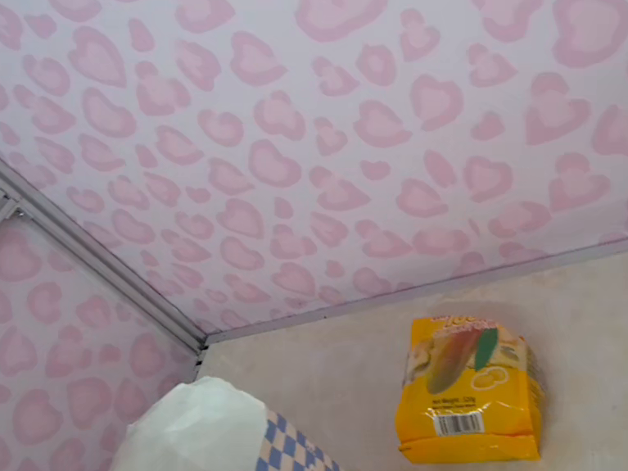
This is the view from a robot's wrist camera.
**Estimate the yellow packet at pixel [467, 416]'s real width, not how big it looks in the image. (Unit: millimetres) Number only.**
133

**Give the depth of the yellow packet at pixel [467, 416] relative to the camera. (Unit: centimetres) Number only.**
51.1

